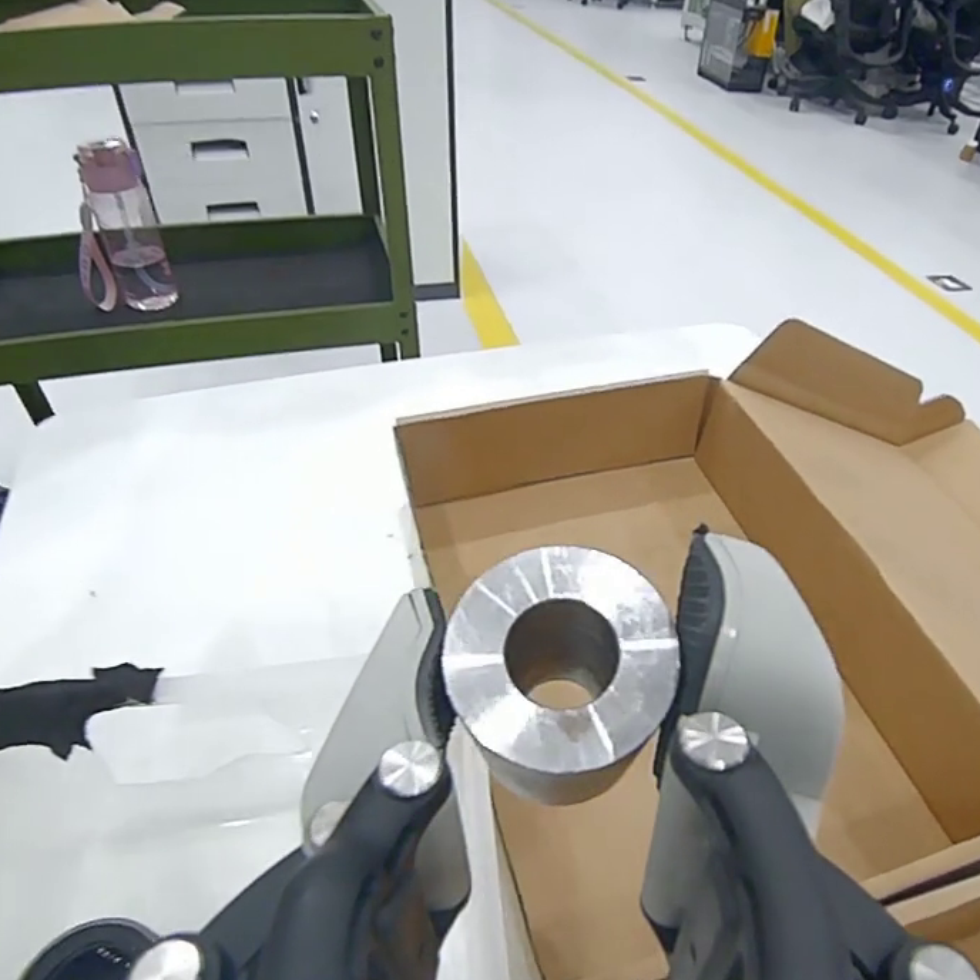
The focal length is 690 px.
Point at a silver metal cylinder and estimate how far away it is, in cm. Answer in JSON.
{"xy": [473, 653], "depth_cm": 10.9}
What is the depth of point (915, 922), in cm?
23.2
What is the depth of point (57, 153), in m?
2.568
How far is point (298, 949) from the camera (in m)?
0.067
